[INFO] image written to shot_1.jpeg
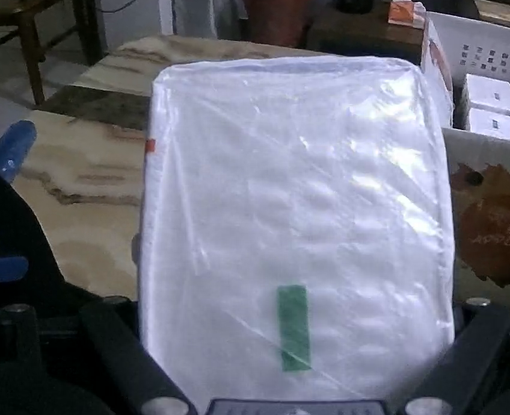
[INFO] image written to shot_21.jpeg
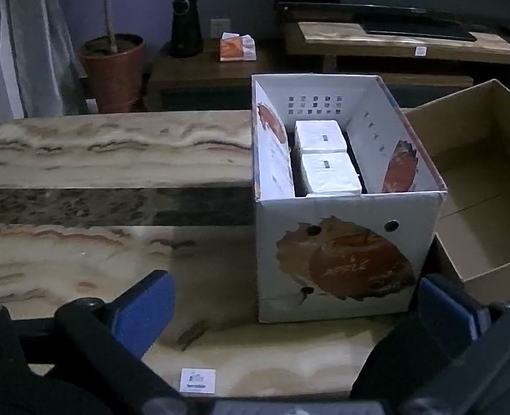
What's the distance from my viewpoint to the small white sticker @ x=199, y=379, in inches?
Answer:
Estimated at 20.7 inches.
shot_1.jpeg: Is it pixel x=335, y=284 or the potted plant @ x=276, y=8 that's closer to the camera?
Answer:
Pixel x=335, y=284 is nearer.
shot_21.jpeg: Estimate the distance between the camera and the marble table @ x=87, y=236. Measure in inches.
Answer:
Roughly 28.1 inches.
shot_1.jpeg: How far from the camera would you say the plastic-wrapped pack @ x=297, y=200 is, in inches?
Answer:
The depth is 3.7 inches.
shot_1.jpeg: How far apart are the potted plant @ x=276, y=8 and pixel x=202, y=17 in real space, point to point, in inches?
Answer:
Roughly 12.4 inches in a straight line.
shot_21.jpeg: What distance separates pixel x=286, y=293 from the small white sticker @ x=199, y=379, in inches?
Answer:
Somewhere around 6.0 inches.
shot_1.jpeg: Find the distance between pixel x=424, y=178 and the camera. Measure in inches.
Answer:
About 3.7 inches from the camera.
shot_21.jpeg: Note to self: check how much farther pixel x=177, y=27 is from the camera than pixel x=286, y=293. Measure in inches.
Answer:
40.8 inches behind.
